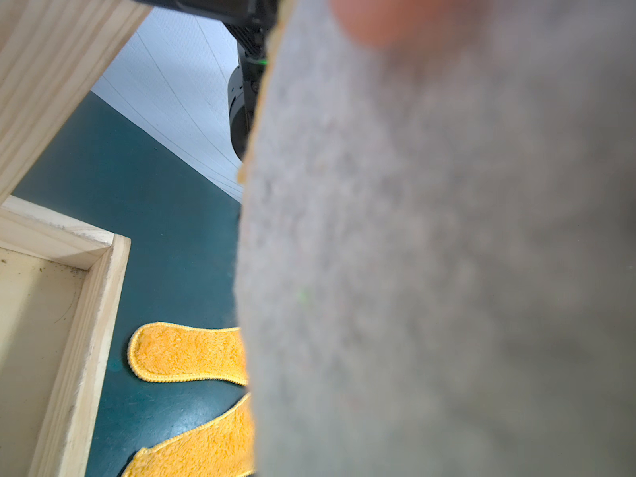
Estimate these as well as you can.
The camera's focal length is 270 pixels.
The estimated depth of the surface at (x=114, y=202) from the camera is 14in.
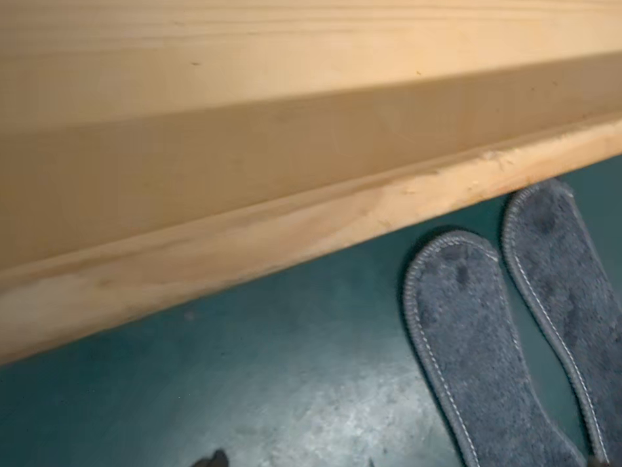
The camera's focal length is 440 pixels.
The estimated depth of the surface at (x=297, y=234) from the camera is 5in.
